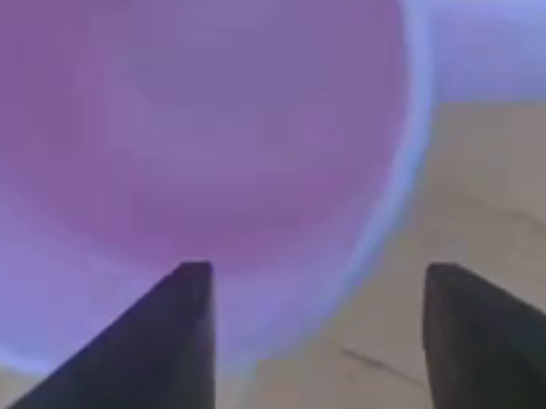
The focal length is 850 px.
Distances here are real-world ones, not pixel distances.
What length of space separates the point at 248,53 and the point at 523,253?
0.075m

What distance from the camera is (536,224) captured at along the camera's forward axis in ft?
0.618

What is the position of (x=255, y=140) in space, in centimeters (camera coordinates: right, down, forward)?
(-0.4, -1.3, 17.6)

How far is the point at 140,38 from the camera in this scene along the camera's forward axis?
0.172 meters

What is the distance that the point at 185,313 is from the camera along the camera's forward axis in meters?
0.089

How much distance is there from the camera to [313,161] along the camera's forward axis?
17.4cm

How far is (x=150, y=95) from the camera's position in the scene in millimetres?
175

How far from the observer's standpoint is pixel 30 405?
68 mm

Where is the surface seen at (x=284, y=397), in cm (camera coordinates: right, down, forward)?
(0.3, 4.6, 20.7)

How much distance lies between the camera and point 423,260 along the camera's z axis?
0.638ft

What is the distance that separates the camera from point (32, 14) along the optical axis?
0.154m

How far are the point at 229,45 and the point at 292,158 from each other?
2.7 centimetres

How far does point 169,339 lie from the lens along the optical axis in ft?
0.268

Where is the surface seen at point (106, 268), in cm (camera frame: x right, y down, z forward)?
(-2.9, 1.1, 14.8)
